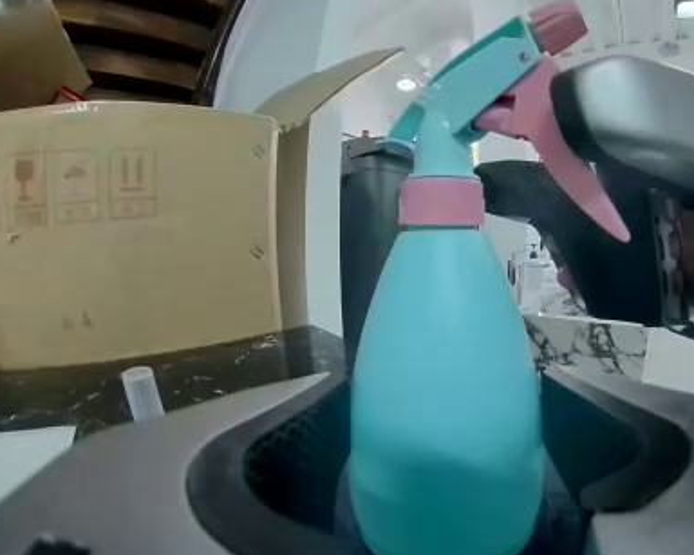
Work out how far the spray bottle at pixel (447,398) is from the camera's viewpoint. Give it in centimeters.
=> ~6 cm
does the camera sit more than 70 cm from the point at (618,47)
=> yep
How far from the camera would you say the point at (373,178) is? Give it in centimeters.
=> ~88 cm
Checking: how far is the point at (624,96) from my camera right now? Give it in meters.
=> ~0.03 m
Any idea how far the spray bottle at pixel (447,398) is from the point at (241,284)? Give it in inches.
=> ~13 in
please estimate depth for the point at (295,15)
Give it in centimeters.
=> ~74 cm
